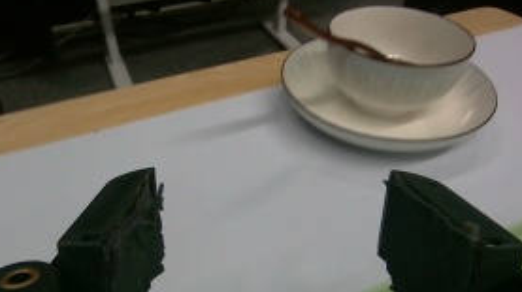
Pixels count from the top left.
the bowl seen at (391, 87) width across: 10.5 cm.
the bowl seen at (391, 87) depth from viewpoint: 31.0 cm.
